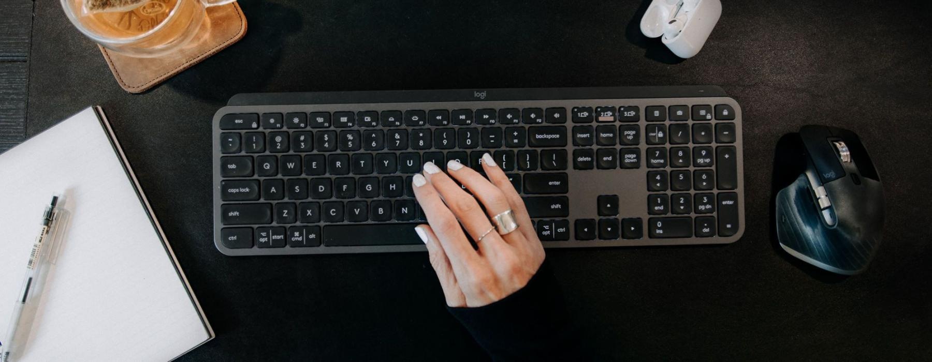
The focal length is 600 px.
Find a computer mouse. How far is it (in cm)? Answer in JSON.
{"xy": [830, 202], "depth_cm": 48.0}
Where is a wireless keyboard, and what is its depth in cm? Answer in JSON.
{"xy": [526, 135], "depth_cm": 50.0}
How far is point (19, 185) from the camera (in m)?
0.508
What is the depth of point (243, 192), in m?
0.497
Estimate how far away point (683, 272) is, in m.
0.520
